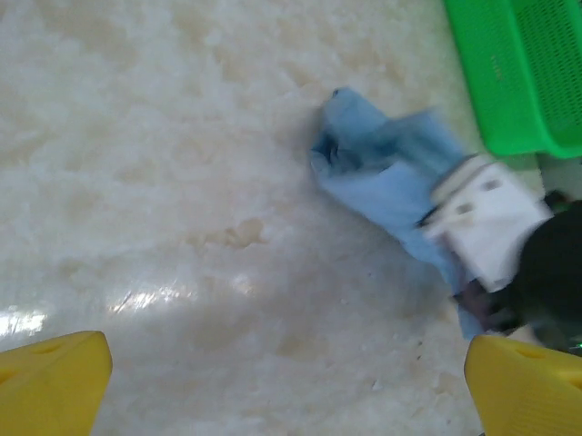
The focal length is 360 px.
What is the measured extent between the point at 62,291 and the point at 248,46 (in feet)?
0.974

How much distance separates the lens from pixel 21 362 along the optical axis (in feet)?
0.239

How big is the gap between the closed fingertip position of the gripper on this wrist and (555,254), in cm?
12.3

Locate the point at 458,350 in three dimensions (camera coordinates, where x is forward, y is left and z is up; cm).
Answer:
(45.1, -22.1, -16.4)

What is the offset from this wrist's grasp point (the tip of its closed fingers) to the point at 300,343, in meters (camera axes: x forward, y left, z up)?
(0.253, -0.014, -0.085)

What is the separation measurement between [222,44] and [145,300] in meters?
0.265

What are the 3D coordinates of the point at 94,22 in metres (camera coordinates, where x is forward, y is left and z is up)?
(0.310, 0.167, 0.174)

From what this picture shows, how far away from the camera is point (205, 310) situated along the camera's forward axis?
1.014 ft

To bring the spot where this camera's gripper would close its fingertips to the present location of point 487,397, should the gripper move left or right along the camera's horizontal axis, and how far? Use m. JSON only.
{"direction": "right", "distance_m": 0.048}

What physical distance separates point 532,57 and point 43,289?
0.835 m

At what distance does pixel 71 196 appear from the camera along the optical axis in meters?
0.276

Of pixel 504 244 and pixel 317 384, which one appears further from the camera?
pixel 317 384

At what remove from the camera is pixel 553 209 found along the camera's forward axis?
8.89 inches

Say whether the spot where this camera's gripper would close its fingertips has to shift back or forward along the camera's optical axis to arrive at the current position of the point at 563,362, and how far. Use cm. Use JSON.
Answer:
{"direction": "back", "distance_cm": 2.0}

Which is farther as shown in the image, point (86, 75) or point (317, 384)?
point (317, 384)

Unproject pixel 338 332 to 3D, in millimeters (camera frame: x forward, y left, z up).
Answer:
(370, -56, -116)

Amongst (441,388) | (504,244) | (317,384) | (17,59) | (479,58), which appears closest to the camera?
(504,244)

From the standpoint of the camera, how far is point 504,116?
0.519 metres

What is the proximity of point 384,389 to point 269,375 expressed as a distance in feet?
0.461

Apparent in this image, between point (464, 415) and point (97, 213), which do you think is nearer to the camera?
point (97, 213)

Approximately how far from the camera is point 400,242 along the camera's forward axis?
436 millimetres

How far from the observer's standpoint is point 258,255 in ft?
1.126

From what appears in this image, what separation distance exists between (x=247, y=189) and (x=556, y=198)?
24.6 centimetres

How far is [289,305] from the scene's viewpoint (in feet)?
1.145

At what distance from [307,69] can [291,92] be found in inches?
1.67

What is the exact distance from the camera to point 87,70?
0.300 m

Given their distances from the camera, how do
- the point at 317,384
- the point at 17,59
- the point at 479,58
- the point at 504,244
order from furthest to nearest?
the point at 479,58 > the point at 317,384 > the point at 17,59 > the point at 504,244
